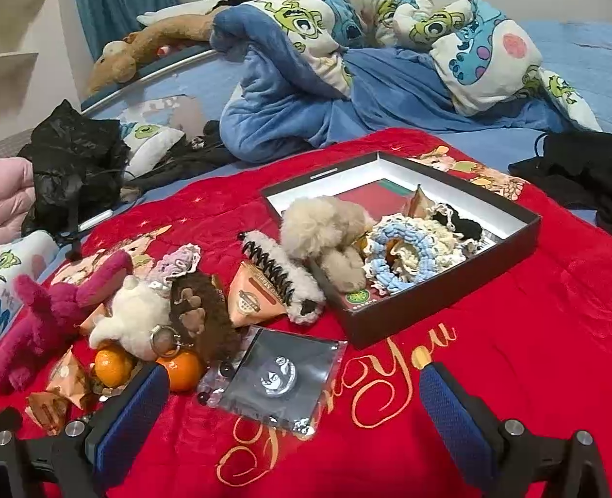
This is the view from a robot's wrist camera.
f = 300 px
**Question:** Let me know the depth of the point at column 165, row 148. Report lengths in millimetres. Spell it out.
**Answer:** One thousand one hundred eleven millimetres.

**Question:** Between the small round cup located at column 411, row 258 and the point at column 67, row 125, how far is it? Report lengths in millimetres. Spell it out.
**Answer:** No small round cup visible.

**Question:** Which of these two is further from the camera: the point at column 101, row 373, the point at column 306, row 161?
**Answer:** The point at column 306, row 161.

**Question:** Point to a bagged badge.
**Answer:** column 281, row 375

